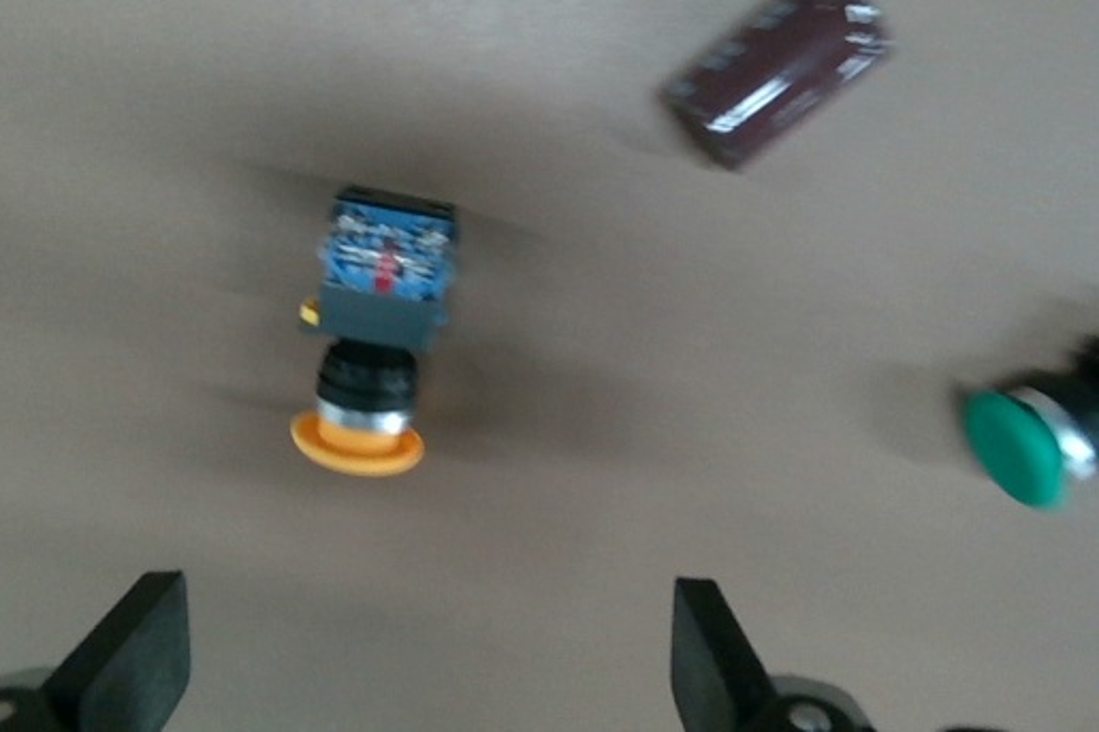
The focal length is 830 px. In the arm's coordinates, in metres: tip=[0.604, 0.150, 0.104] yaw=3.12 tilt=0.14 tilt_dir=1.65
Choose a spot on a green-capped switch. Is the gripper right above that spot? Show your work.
Green-capped switch: pixel (1053, 432)
Spot straight below the gripper: (450, 401)
Error right in the image ≈ 0.180 m
Error up in the image ≈ -0.003 m
Image right, in the arm's axes = (cos(yaw), sin(yaw)) = (cos(3.12), sin(3.12)) = (-1.000, 0.022)
Image up, in the arm's axes = (-sin(yaw), cos(yaw)) = (-0.022, -1.000)
Move = error right × image right + error up × image up = 0.180 × (-1.000, 0.022) + (-0.003) × (-0.022, -1.000) = (-0.180, 0.007) m
Target = tip + move = (0.604, 0.150) + (-0.180, 0.007) = (0.424, 0.157) m
Distance to move = √((-0.180)² + 0.007²) = 0.180 m
Lined up (within 0.02 m)? 0.180 ≥ 0.02, so no
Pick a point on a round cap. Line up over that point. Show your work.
Round cap: pixel (357, 442)
Spot straight below the gripper: (450, 401)
Error right in the image ≈ -0.025 m
Error up in the image ≈ -0.002 m
Image right, in the arm's axes = (cos(yaw), sin(yaw)) = (cos(3.12), sin(3.12)) = (-1.000, 0.022)
Image up, in the arm's axes = (-sin(yaw), cos(yaw)) = (-0.022, -1.000)
Move = error right × image right + error up × image up = -0.025 × (-1.000, 0.022) + (-0.002) × (-0.022, -1.000) = (0.025, 0.001) m
Target = tip + move = (0.604, 0.150) + (0.025, 0.001) = (0.629, 0.151) m
Distance to move = √(0.025² + 0.001²) = 0.025 m
Already lined up (within 0.02 m)? 0.025 ≥ 0.02, so no
